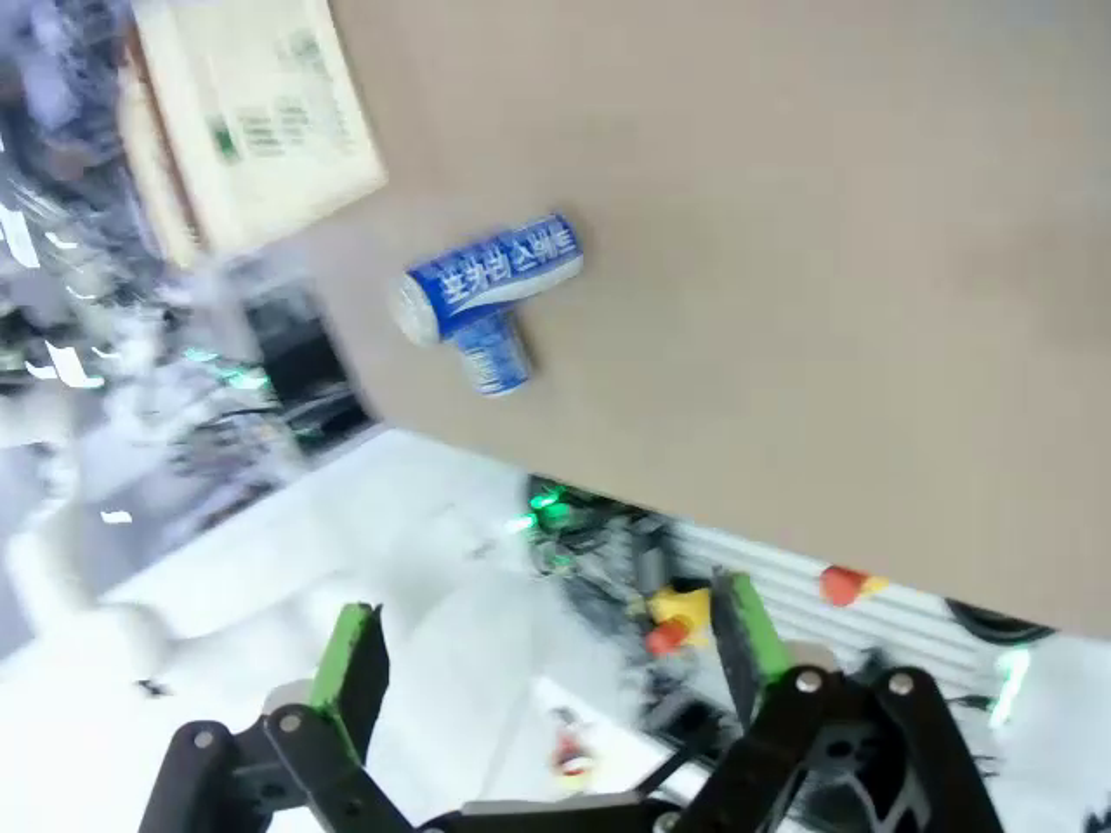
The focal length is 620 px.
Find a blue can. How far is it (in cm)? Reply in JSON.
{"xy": [445, 294], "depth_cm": 38.2}
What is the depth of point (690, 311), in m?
0.40
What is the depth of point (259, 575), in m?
1.70
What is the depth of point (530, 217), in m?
0.47
